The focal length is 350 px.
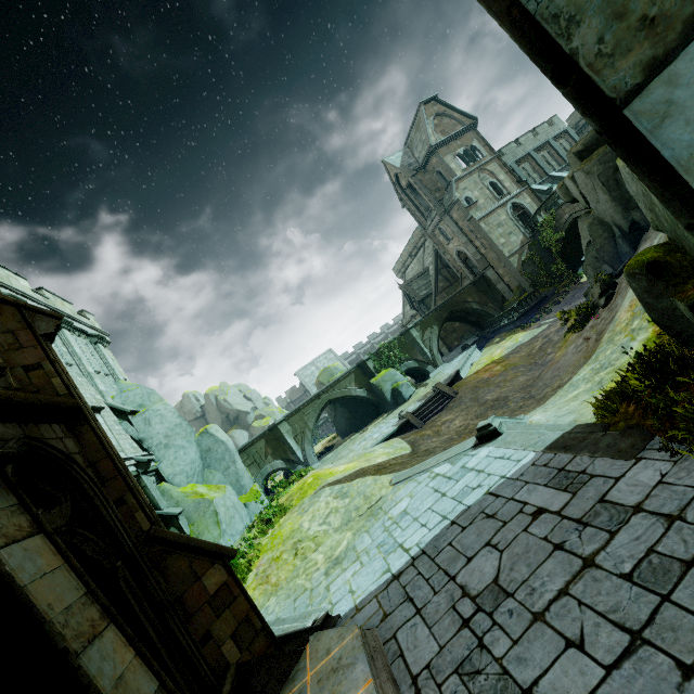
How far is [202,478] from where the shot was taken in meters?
17.4

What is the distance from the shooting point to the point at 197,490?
15.5 m

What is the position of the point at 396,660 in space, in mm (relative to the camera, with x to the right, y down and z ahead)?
(674, 4287, 4738)

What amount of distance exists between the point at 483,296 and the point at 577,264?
28.4ft

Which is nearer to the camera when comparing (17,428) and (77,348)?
(17,428)

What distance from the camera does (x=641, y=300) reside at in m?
6.99

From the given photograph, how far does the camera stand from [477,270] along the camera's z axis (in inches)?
1535

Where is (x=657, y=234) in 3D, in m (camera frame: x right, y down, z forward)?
(10.78, -3.89, 12.04)

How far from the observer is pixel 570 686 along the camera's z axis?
3.14 m

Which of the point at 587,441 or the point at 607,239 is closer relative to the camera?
the point at 587,441

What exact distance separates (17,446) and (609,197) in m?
18.5

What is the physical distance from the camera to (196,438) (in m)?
18.5

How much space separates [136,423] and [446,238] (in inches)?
1330

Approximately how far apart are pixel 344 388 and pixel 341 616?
78.1 ft

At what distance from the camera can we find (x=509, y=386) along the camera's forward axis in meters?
17.4

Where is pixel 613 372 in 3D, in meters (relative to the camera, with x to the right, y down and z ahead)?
(7.38, 0.71, 9.62)

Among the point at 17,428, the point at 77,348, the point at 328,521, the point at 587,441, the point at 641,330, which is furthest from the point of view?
the point at 77,348

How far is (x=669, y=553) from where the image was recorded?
3.62 metres

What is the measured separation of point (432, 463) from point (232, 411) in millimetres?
53939

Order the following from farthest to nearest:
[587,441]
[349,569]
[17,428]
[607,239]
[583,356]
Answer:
[607,239], [583,356], [349,569], [587,441], [17,428]

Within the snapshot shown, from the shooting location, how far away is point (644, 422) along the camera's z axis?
5695 millimetres

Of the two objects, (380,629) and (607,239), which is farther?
(607,239)

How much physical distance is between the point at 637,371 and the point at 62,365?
32.4ft
